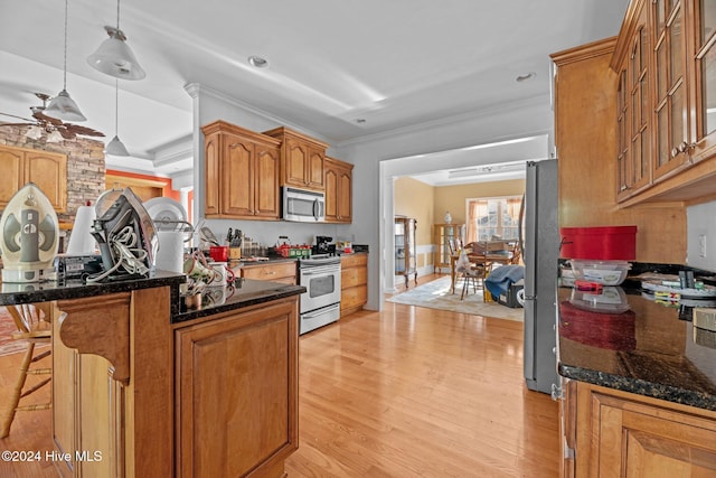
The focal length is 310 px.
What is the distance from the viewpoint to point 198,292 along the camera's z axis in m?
1.26

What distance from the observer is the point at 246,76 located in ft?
10.2

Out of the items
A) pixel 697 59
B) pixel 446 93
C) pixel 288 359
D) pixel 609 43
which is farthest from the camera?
pixel 446 93

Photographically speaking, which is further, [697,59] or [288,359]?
[288,359]

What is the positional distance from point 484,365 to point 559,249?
1257mm

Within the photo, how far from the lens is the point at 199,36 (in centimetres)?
246

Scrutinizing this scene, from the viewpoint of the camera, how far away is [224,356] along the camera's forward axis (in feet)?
3.82

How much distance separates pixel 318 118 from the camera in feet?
13.8

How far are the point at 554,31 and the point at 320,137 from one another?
3305 millimetres

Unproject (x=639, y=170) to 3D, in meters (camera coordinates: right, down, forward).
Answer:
(1.27, -0.31, 1.40)

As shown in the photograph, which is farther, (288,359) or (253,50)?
(253,50)

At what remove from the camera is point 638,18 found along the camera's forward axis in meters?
1.41

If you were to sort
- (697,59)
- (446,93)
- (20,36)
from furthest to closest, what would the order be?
1. (446,93)
2. (20,36)
3. (697,59)

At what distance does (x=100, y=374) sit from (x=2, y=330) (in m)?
3.93

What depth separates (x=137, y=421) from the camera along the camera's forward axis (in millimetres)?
952

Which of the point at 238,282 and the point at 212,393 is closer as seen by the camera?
the point at 212,393

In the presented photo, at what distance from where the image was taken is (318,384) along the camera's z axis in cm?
243

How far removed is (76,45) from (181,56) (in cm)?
79

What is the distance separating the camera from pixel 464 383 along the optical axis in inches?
96.1

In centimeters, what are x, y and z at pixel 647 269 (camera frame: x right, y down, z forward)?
(175, 18, 187)

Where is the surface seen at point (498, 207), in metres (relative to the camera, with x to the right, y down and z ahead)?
(3.82, -0.85, 8.43)

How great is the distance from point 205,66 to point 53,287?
2.77m

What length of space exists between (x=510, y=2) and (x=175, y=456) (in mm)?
3055
